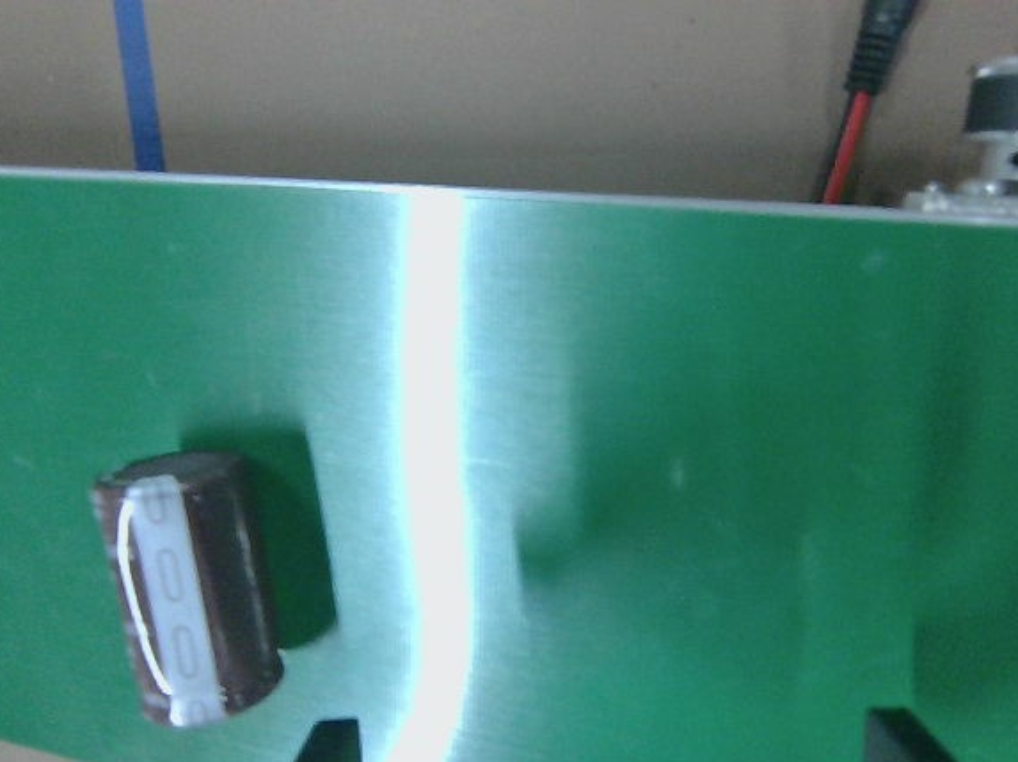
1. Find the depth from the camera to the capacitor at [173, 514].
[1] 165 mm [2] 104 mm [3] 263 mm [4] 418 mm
1
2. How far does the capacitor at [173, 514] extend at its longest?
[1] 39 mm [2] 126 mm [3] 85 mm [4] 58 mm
4
